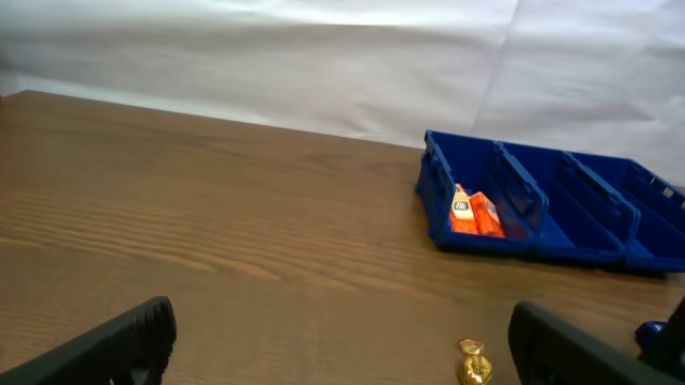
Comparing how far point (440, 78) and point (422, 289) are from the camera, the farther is point (440, 78).
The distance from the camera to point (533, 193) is 0.362 m.
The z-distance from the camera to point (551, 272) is 0.379 m.
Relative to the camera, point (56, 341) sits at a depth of 0.244 m.
